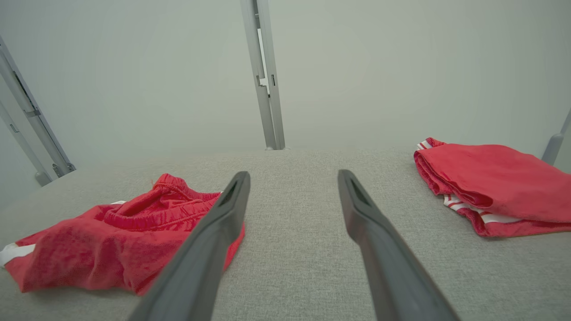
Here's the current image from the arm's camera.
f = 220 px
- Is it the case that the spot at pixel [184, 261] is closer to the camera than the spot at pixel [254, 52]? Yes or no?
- yes
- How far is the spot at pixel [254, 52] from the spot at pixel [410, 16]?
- 46.7 centimetres
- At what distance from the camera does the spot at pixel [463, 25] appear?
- 59.3 centimetres
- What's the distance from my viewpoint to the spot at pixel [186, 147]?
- 91.8 centimetres
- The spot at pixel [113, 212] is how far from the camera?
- 23.4 centimetres
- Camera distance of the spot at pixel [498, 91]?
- 65.5 centimetres
